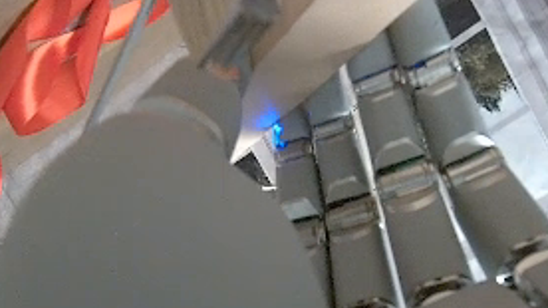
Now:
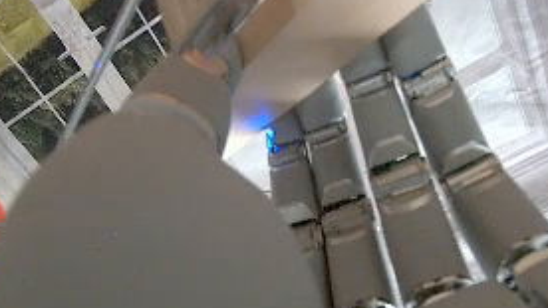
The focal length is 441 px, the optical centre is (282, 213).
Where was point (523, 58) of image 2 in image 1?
out of view
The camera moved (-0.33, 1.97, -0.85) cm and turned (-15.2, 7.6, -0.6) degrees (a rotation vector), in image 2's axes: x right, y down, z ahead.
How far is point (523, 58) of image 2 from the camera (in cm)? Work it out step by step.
In image 1: out of view, so can't triangulate
Estimated depth ≈ 66.1 cm
